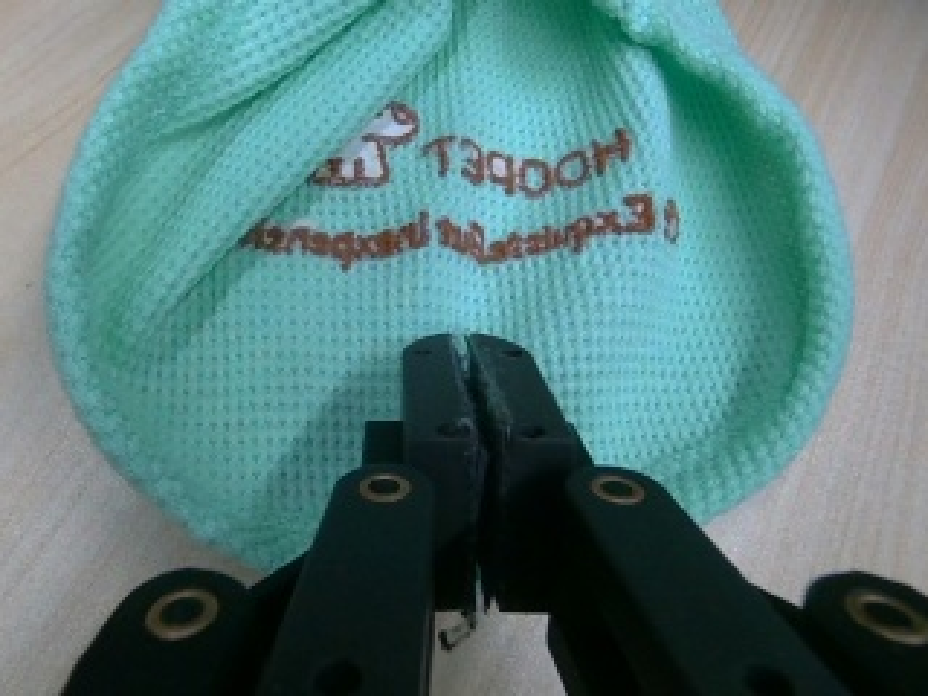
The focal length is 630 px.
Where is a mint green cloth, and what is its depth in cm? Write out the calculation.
Pixel: (372, 175)
Endpoints: (50, 282), (848, 282)
Apparent size = 848 - 50 = 798 px
Real size: about 13.0 cm
Distance from the camera = focal length * real size / apparent size = 630 * 13.0 / 798 = 10.3 cm
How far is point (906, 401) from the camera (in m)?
0.125
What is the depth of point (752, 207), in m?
0.116
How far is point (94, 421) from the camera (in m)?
0.093
